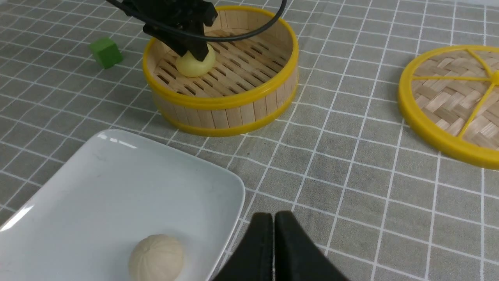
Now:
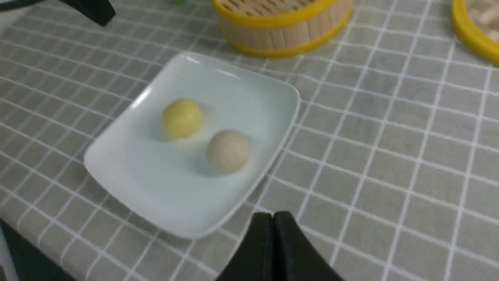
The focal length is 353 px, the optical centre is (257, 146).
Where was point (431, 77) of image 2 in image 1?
[382, 165]
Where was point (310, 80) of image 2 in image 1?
[256, 164]
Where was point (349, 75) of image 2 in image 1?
[298, 159]
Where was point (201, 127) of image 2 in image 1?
[127, 223]
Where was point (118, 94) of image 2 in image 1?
[21, 176]
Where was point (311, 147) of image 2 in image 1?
hidden
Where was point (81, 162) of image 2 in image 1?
out of view
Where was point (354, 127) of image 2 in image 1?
[304, 222]
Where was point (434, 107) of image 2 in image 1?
[387, 199]
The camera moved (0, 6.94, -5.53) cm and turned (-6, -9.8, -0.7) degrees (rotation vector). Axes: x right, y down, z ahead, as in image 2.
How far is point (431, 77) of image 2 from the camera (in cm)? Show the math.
Same point in image 1: (382, 165)
Lens distortion: small
Corrected for the turn = (382, 165) rotated by (6, 9.8, 0.7) degrees = (455, 130)
Disparity in y = 130 - 77 = 53 px
Pixels from centre = 130 - 146 = -16 px
Depth = (focal length * move down - pixels from centre * move ahead) / disparity = (353 * 6.94 - (-16) * (-5.53)) / 53 = (2449.82 - 88.48) / 53 = 2361.34 / 53 = 44.6 cm
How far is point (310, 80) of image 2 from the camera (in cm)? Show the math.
Same point in image 1: (256, 164)
Lens distortion: small
Corrected for the turn = (256, 164) rotated by (6, 9.8, 0.7) degrees = (317, 127)
Disparity in y = 127 - 80 = 47 px
Pixels from centre = 127 - 146 = -19 px
Depth = (focal length * move down - pixels from centre * move ahead) / disparity = (353 * 6.94 - (-19) * (-5.53)) / 47 = (2449.82 - 105.07) / 47 = 2344.75 / 47 = 49.9 cm
